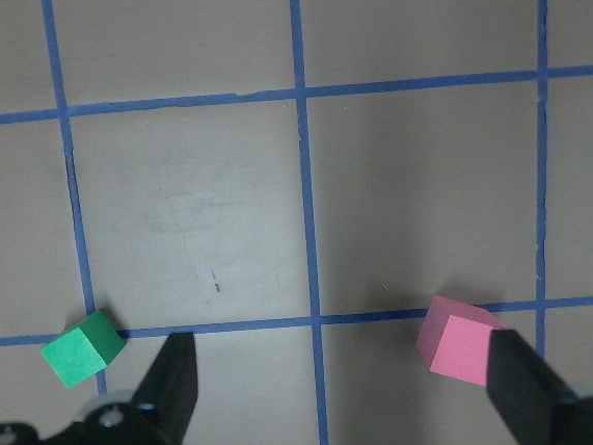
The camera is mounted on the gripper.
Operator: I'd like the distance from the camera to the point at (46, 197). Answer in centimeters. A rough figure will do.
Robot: The z-distance from the camera to the point at (46, 197) is 50 cm.
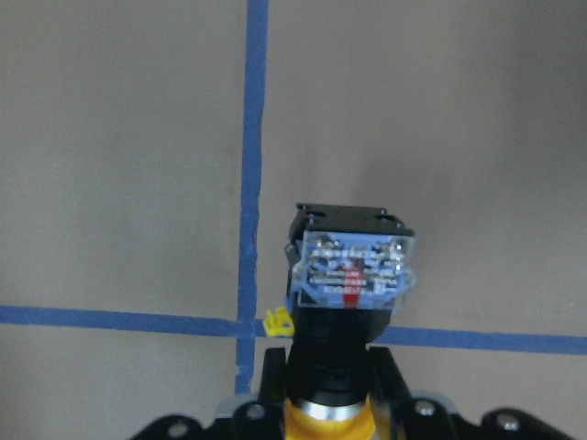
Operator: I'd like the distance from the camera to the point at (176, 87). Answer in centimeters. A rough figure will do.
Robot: The z-distance from the camera to the point at (176, 87) is 21 cm.
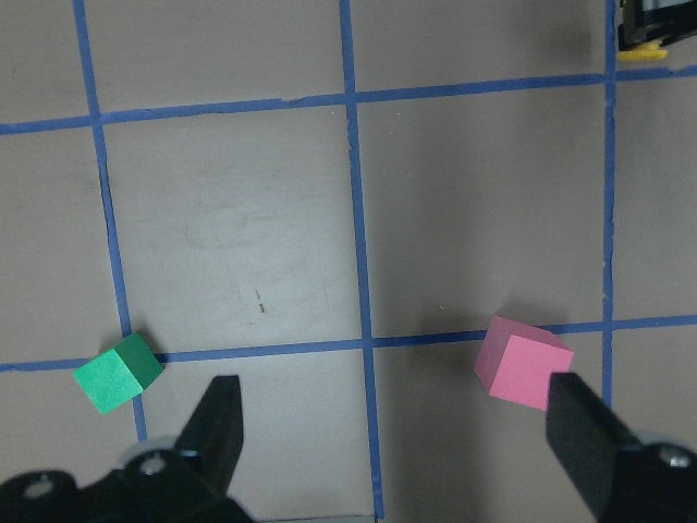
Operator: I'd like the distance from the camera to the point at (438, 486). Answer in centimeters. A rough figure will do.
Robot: The z-distance from the camera to the point at (438, 486) is 53 cm.
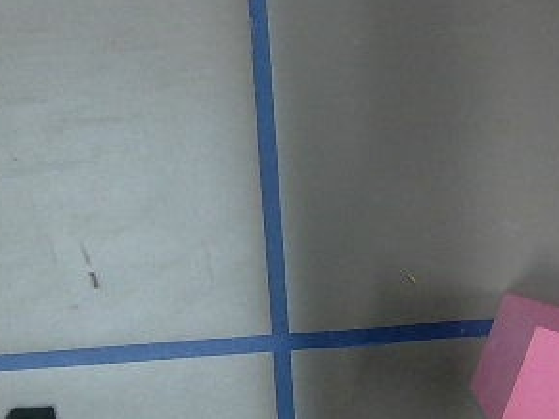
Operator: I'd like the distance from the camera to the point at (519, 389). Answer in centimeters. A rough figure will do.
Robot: The z-distance from the camera to the point at (519, 389) is 45 cm.
